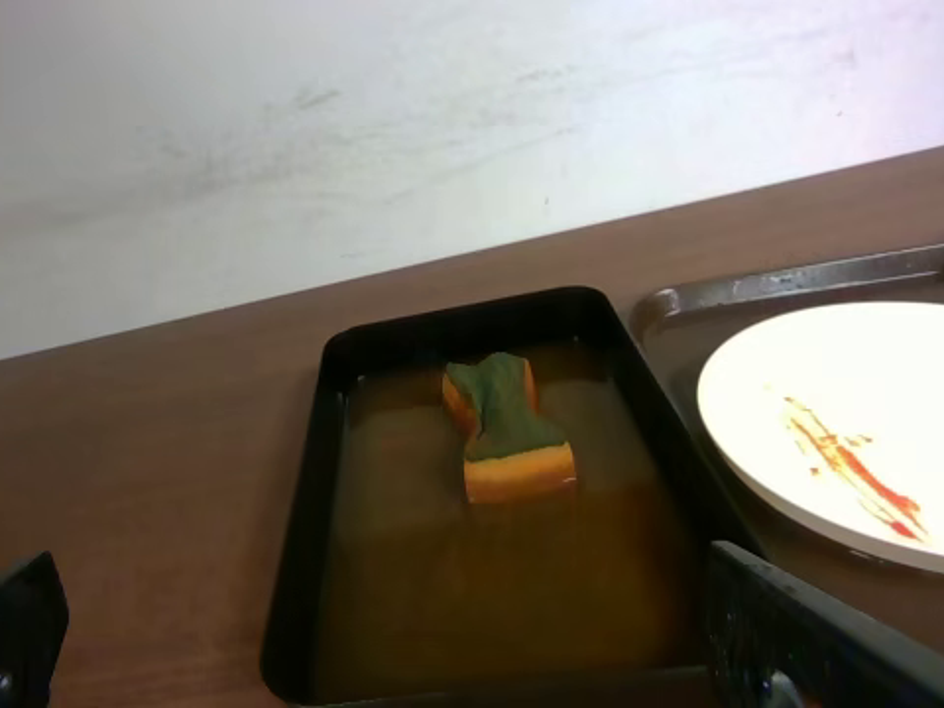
<question>How much farther forward along the gripper's pointing direction is the sponge than the fingertips? I need it in metres.</question>
<answer>0.201 meters</answer>
<question>The sponge, left of the hand or right of it?</question>
<answer>right</answer>
<question>Estimate how far the cream plate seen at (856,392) sits to the left or right of the gripper tips. I need it in metres.</question>
<answer>0.247 meters right</answer>
<question>After going 0.49 meters forward, am I still short of the cream plate? (Y/N)</question>
<answer>N</answer>
